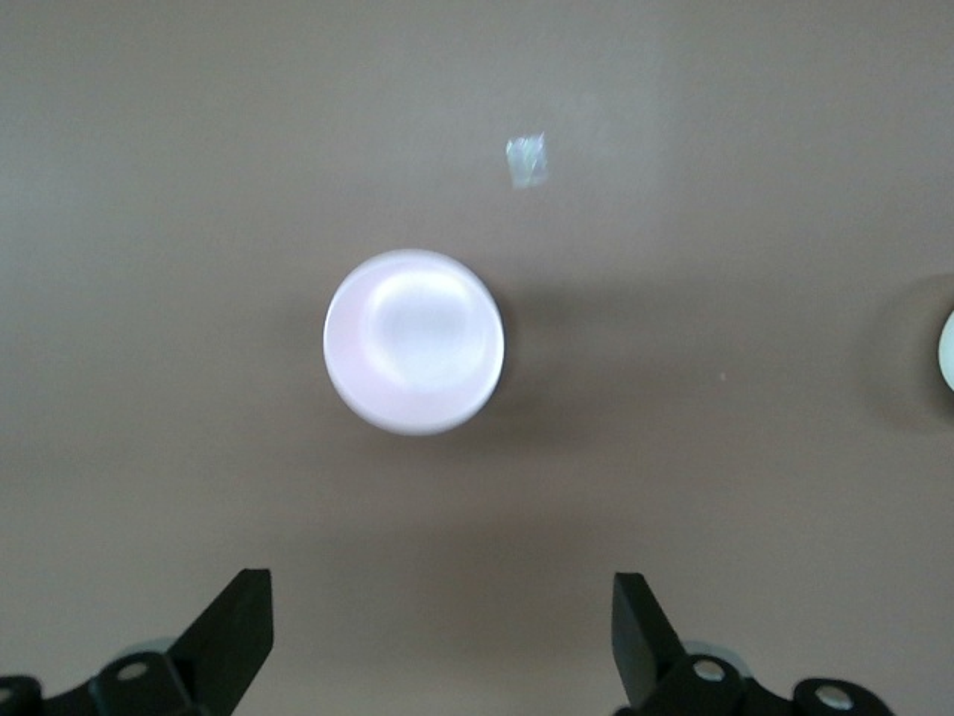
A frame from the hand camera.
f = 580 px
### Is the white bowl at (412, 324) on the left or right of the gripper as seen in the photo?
Left.

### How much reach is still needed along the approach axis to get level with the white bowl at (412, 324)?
~25.7 cm.

